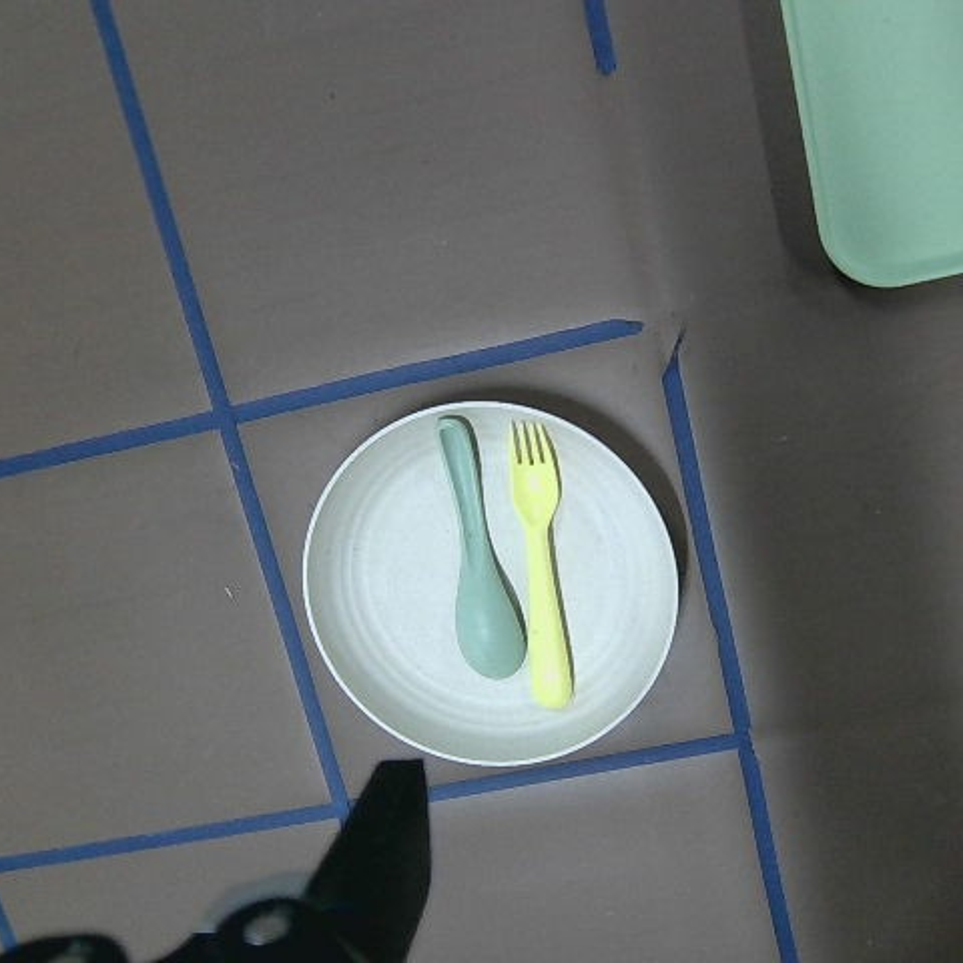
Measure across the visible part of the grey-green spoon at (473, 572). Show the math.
True span ≈ 14.2 cm
Edges: (437, 430), (501, 677)
Span in pixels = √((501 − 437)² + (677 − 430)²) = 255 px
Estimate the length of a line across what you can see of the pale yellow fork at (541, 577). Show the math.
True span ≈ 15.6 cm
Edges: (531, 425), (550, 707)
Span in pixels = √((550 − 531)² + (707 − 425)²) = 283 px
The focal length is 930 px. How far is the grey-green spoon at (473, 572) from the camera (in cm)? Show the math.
Depth = focal length × true span ÷ span in pixels = 930 × 14.2 ÷ 255 = 51.8 cm
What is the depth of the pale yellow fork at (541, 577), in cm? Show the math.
Depth = focal length × true span ÷ span in pixels = 930 × 15.6 ÷ 283 = 51.3 cm
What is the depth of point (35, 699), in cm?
54.8
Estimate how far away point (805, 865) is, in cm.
54.1
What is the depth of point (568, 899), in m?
0.557
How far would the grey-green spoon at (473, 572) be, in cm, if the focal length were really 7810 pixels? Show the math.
Depth = focal length × true span ÷ span in pixels = 7810 × 14.2 ÷ 255 = 434.9 cm
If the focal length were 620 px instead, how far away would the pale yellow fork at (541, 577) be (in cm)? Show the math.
Depth = focal length × true span ÷ span in pixels = 620 × 15.6 ÷ 283 = 34.2 cm
